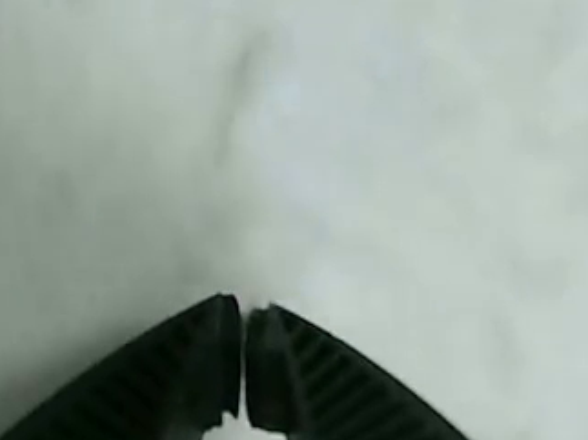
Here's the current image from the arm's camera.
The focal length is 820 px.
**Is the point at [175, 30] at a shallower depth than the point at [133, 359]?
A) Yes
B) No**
B)

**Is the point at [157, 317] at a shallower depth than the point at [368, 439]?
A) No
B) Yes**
A)

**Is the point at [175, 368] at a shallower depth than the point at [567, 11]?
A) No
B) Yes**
B)

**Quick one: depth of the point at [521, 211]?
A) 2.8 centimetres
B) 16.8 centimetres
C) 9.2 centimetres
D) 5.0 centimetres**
B)

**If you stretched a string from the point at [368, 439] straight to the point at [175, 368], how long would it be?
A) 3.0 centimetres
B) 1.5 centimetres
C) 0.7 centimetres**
A)

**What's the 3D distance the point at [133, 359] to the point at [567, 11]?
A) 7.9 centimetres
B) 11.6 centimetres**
B)

